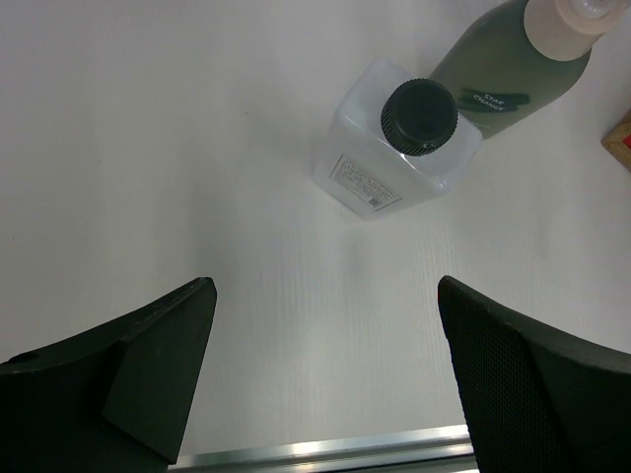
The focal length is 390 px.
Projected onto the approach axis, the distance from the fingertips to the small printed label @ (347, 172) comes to 12 cm.
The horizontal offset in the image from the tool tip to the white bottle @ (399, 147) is 4 cm right.
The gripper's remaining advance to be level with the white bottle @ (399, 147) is 7 cm.
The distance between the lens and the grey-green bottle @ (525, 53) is 24 cm.
